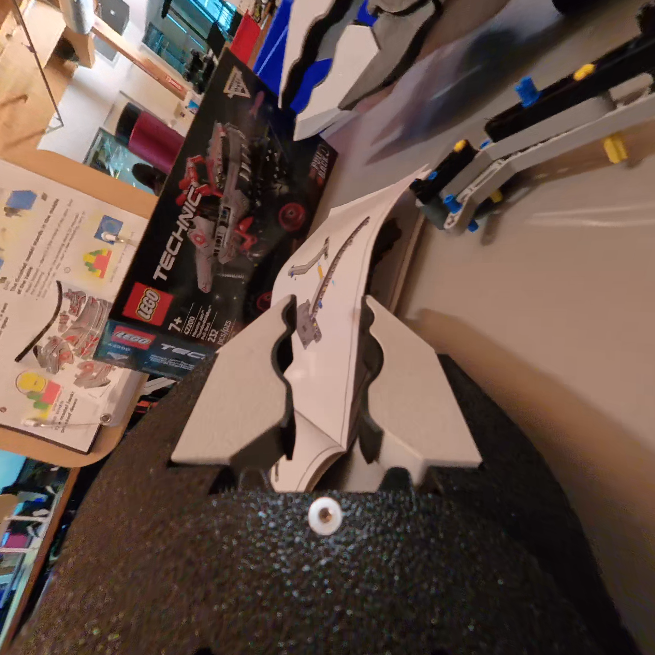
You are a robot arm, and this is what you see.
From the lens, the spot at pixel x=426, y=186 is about 13.9 centimetres away.
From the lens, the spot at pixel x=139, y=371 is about 29.8 centimetres away.
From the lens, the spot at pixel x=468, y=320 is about 14.0 centimetres away.
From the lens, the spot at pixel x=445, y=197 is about 13.6 centimetres away.
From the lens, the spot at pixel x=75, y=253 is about 32.6 centimetres away.
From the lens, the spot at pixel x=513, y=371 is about 11.7 centimetres away.
